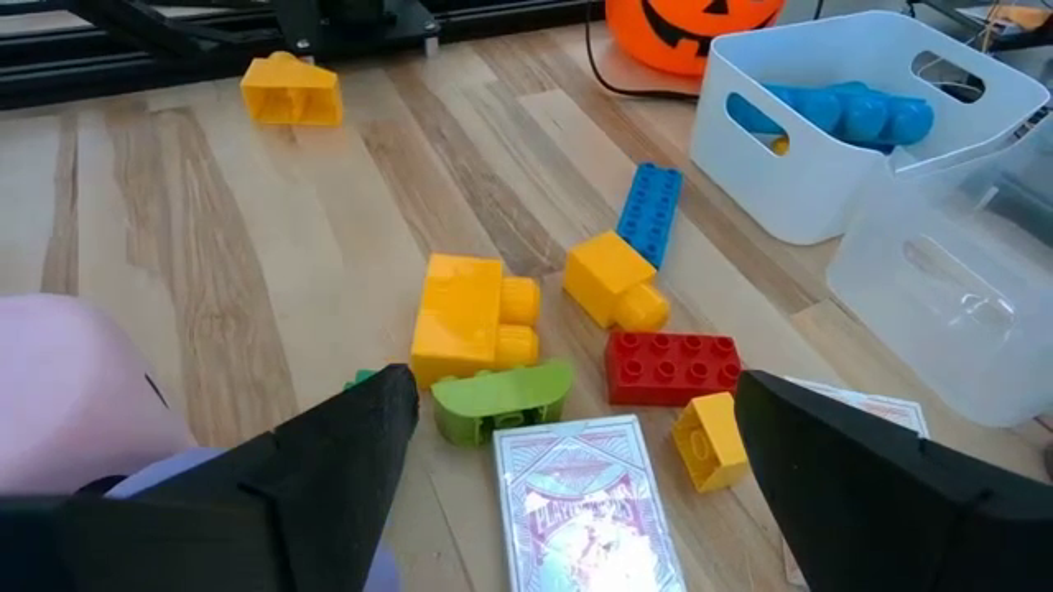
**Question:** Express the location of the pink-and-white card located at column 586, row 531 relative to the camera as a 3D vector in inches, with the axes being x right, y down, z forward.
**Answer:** (0.9, 3.6, 8.3)

